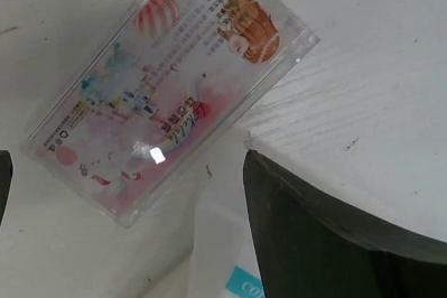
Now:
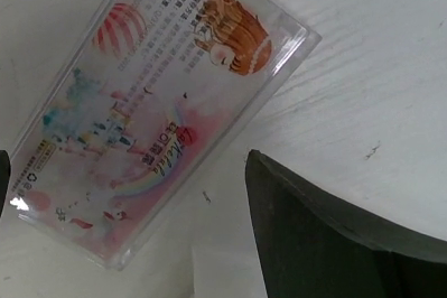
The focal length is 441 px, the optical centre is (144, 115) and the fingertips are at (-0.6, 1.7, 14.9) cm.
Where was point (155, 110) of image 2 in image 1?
[178, 85]
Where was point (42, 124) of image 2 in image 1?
[80, 88]
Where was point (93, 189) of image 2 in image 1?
[115, 150]
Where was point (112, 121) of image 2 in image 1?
[140, 91]
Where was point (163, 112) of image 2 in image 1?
[183, 87]
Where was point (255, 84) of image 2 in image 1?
[262, 72]
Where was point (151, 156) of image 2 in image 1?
[169, 125]
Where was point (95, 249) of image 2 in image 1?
[109, 205]
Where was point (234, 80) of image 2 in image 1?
[246, 66]
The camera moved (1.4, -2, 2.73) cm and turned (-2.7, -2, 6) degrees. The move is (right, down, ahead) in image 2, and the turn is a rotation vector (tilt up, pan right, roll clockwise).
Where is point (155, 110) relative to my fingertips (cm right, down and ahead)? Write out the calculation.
Same point in image 1: (178, 85)
Lens distortion: small
With the camera's turn undone = (178, 85) rotated by (2.7, 2, -6) degrees = (189, 60)
Parallax in y = 60 - 110 = -50 px
Pixels from centre = 60 - 115 = -55 px
Depth = (focal length × move down - pixels from centre × move ahead) / parallax = (441 × (-2) - (-55) × 2.73) / (-50) = (-882 - (-150.15)) / (-50) = -731.85 / (-50) = 14.6 cm
Right of the camera = (x - centre x) × depth / focal length = (155 - 144) × 14.6 / 441 = 0.4 cm
Down from the camera = (y - centre y) × depth / focal length = (110 - 115) × 14.6 / 441 = -0.2 cm
Offset = (right, down, depth) - fingertips = (0.4, -0.2, 14.6) - (-0.6, 1.7, 14.9) = (1.0, -1.9, -0.3) cm
Is that point where the fingertips would close? maybe
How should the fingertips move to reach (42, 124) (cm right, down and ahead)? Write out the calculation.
Same point in image 1: (80, 88)
Lens distortion: small
With the camera's turn undone = (80, 88) rotated by (2.7, 2, -6) degrees = (92, 73)
Parallax in y = 73 - 124 = -51 px
Pixels from centre = 73 - 115 = -42 px
Depth = (focal length × move down - pixels from centre × move ahead) / parallax = (441 × (-2) - (-42) × 2.73) / (-51) = (-882 - (-114.66)) / (-51) = -767.34 / (-51) = 15.0 cm
Right of the camera = (x - centre x) × depth / focal length = (42 - 144) × 15.0 / 441 = -3.5 cm
Down from the camera = (y - centre y) × depth / focal length = (124 - 115) × 15.0 / 441 = 0.3 cm
Offset = (right, down, depth) - fingertips = (-3.5, 0.3, 15.0) - (-0.6, 1.7, 14.9) = (-2.9, -1.4, 0.1) cm
Is that point where the fingertips would close? maybe
